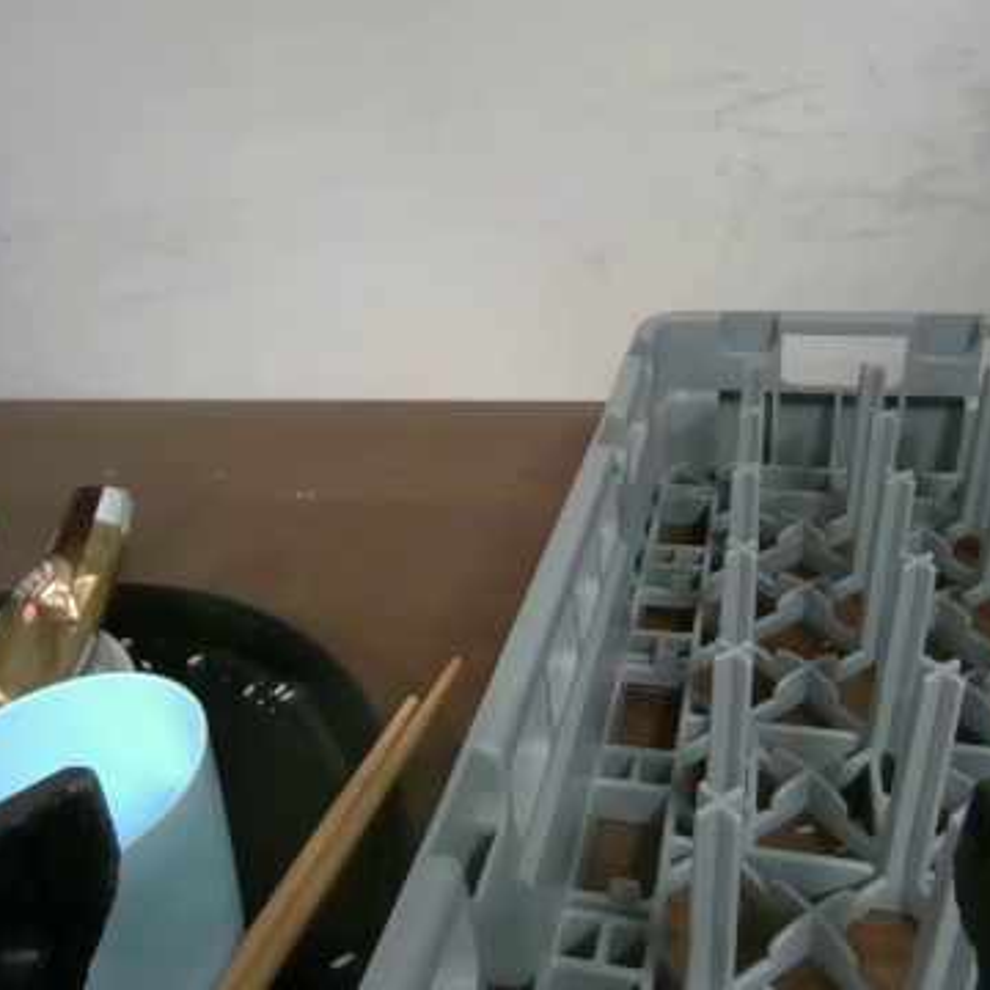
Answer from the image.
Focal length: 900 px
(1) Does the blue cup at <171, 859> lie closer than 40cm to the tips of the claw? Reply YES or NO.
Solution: YES.
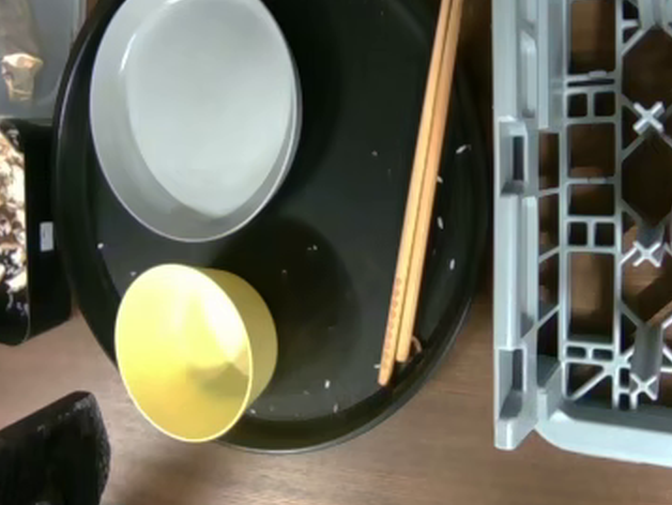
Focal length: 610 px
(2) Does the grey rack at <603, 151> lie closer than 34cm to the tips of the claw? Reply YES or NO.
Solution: YES.
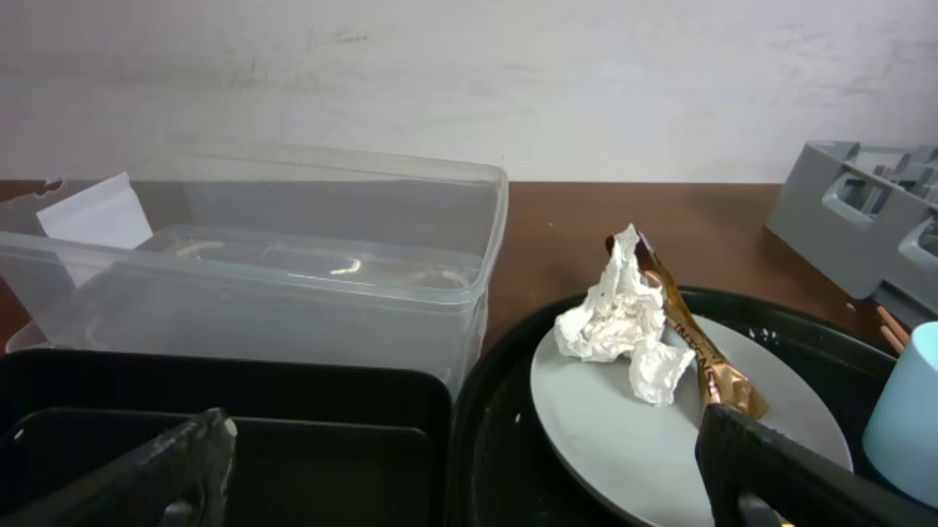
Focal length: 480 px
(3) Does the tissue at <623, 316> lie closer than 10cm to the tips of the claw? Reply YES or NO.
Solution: NO.
